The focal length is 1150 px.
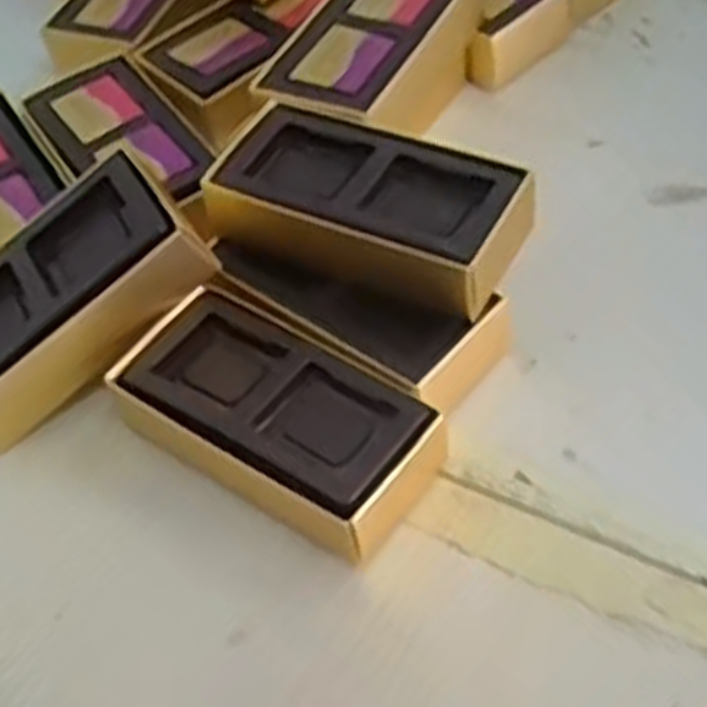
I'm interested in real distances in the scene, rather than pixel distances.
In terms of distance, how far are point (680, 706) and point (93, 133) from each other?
1.122ft

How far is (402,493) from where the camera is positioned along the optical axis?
41.4 centimetres

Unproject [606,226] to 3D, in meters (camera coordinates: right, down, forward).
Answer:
(0.108, -0.054, 0.488)

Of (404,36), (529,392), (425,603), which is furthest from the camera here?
(404,36)

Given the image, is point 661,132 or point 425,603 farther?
point 661,132

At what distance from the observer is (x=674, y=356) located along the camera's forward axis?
1.444ft

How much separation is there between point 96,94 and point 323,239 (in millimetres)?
172

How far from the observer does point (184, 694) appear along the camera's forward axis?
1.218 ft

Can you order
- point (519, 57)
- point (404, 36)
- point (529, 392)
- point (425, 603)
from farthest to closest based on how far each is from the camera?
point (519, 57) > point (404, 36) > point (529, 392) > point (425, 603)

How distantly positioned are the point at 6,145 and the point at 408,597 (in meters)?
0.278

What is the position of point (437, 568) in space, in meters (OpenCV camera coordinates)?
(0.029, 0.074, 0.394)

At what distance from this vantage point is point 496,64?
0.539m

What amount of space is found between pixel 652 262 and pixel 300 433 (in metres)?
0.172

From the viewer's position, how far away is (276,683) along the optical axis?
0.371m

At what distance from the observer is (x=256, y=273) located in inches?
17.61

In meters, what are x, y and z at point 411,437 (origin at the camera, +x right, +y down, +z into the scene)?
(0.020, 0.029, 0.391)

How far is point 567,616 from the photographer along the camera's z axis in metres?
0.375

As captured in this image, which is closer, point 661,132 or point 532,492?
point 532,492

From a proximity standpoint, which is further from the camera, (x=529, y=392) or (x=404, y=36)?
(x=404, y=36)

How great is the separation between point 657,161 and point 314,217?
178 mm

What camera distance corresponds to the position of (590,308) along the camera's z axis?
45.5 cm

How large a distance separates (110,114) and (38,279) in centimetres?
11.6

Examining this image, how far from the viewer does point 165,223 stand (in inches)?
16.68
